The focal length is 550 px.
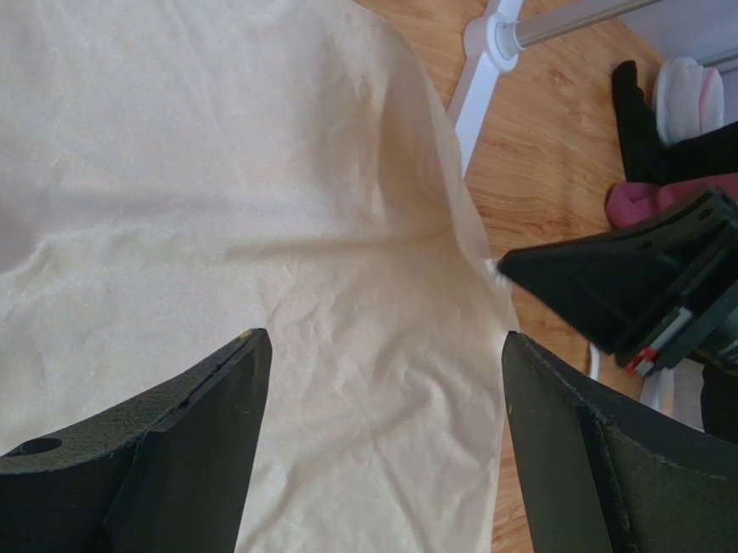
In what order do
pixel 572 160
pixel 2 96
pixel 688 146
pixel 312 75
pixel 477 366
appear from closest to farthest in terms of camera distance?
pixel 2 96 < pixel 312 75 < pixel 477 366 < pixel 572 160 < pixel 688 146

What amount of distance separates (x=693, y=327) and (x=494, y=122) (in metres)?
0.340

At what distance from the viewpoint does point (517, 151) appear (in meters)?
0.584

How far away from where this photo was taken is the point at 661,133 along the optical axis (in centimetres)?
79.9

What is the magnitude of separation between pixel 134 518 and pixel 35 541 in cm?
1.8

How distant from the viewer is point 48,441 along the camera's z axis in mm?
79

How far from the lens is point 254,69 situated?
374 millimetres

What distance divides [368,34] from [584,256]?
0.263 meters

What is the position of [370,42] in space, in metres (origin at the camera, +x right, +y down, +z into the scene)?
(0.002, -0.190, 0.447)

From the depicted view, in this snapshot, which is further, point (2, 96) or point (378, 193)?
point (378, 193)

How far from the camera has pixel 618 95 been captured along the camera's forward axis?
746 mm

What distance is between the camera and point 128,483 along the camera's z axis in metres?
0.070

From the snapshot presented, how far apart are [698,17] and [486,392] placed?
659 millimetres

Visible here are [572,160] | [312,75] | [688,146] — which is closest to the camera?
[312,75]

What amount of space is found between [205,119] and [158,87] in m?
0.032

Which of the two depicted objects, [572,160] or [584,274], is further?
[572,160]

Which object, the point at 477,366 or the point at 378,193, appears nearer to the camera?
the point at 378,193

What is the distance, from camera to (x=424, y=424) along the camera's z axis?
459mm

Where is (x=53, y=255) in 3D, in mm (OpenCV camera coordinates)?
(-161, -11, 287)

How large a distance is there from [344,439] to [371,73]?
28.6 cm

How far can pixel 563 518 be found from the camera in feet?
0.317

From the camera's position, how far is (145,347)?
0.314 m

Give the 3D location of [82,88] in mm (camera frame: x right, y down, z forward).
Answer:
(-154, -102, 301)
